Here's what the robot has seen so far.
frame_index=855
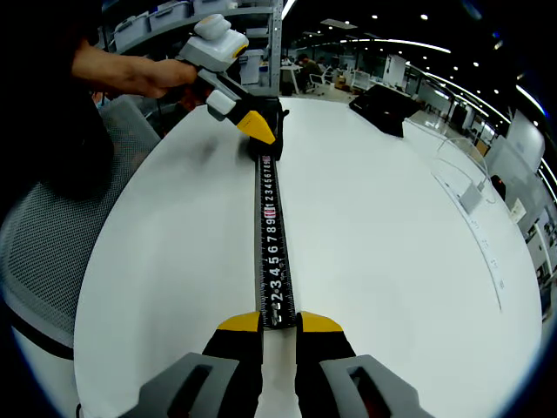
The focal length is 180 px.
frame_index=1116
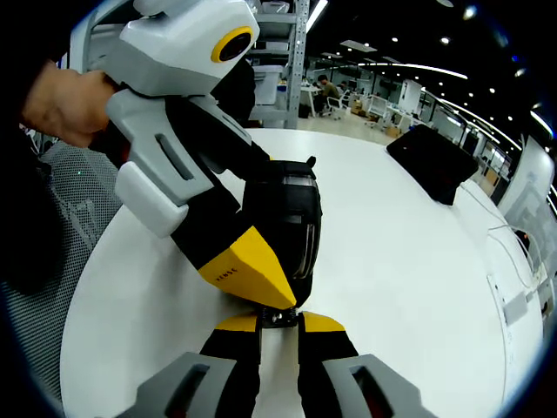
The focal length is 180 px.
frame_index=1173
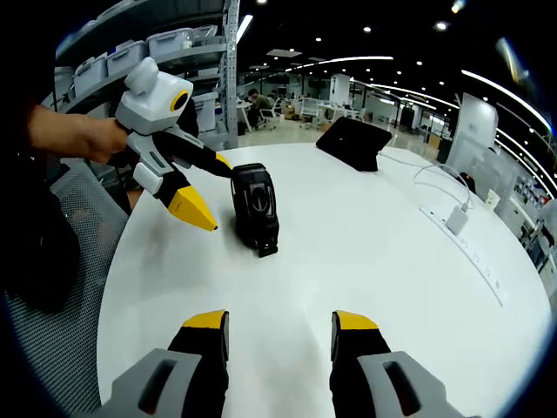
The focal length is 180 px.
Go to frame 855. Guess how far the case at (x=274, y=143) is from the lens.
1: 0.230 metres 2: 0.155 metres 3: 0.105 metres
1
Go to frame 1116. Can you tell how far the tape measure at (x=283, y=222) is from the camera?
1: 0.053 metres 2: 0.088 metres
2
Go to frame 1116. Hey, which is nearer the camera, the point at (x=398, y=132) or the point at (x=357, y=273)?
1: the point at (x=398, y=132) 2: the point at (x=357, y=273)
2
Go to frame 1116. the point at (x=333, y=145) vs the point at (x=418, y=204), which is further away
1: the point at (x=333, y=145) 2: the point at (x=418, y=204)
1
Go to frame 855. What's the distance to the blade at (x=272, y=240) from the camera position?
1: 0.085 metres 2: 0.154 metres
2
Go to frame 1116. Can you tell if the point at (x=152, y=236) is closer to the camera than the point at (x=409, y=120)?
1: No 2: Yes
2
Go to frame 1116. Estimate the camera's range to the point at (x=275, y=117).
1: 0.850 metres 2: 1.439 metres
1
